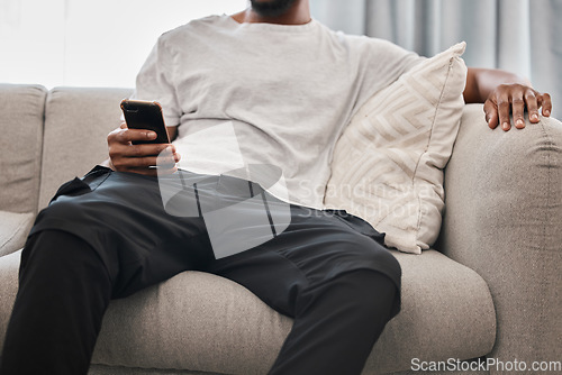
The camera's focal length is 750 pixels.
The estimated depth of the black smartphone from the camera is 1.4 m.
The estimated depth of the white textured pillow at x=402, y=153 from the camera is 1.6 m.
